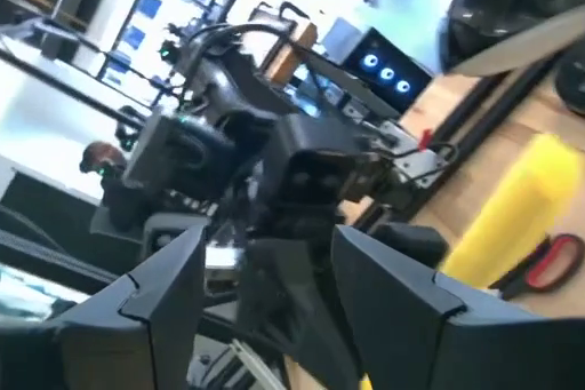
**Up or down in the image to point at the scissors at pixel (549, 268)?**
down

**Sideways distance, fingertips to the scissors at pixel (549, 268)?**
12.4 inches right

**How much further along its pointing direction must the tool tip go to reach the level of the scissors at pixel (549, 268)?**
~9.3 inches

